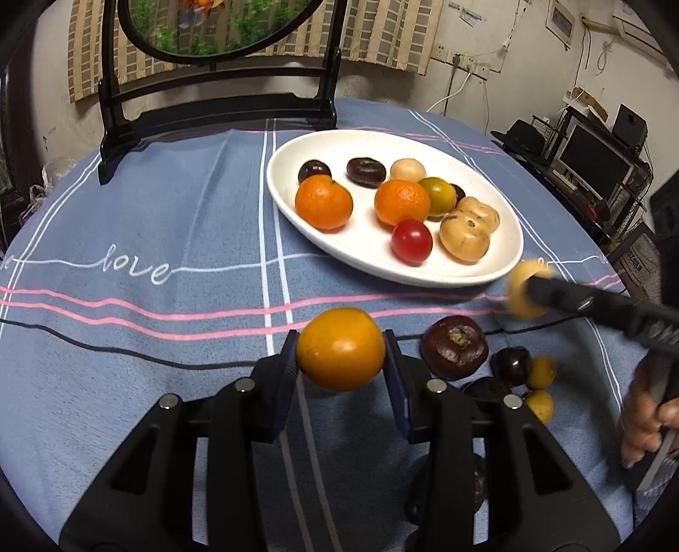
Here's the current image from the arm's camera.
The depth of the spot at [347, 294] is 172 millimetres.
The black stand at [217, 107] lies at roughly 295 millimetres from the camera.
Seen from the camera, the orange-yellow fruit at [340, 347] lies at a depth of 93 millimetres.
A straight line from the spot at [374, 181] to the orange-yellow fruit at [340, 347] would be 202 millimetres long.
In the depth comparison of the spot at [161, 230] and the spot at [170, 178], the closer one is the spot at [161, 230].
